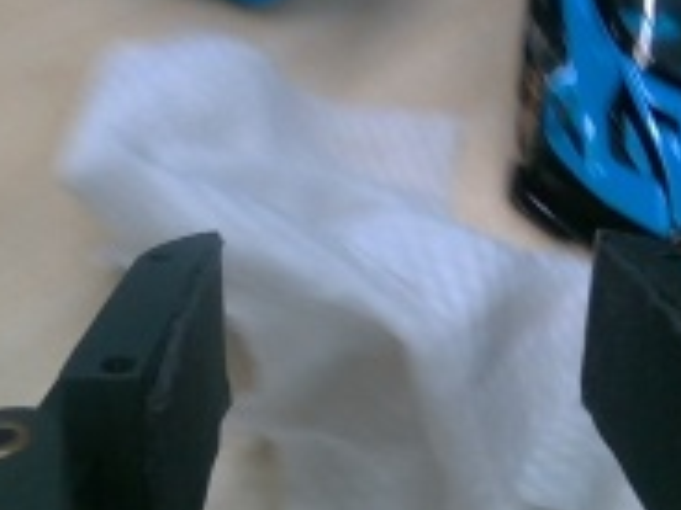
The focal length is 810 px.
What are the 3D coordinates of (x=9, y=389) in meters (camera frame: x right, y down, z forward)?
(-0.060, 0.024, 0.145)

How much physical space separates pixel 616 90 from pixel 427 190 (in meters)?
0.043

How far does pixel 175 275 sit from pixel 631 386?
0.047 meters

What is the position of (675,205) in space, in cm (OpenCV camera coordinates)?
(6.4, -1.0, 15.5)

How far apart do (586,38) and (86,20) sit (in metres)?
0.113

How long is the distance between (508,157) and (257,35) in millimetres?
66

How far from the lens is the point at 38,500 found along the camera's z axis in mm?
57

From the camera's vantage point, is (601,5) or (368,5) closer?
(601,5)

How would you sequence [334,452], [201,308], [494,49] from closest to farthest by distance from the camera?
1. [201,308]
2. [334,452]
3. [494,49]

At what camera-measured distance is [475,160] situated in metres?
0.177

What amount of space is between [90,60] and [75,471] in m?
0.138

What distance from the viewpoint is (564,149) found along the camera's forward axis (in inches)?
6.22

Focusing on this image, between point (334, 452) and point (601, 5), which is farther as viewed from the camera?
point (601, 5)

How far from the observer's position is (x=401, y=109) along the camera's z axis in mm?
183

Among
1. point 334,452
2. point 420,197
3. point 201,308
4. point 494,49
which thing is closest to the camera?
point 201,308

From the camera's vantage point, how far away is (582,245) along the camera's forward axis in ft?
0.548

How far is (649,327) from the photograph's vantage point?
7.7cm

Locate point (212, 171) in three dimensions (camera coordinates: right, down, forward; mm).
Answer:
(-22, -15, 141)

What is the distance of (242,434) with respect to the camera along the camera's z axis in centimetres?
14.3

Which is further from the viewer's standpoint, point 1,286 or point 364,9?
point 364,9

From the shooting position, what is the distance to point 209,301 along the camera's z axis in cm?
8.3

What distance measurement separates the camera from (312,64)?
18.7 centimetres

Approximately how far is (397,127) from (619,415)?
10.7cm
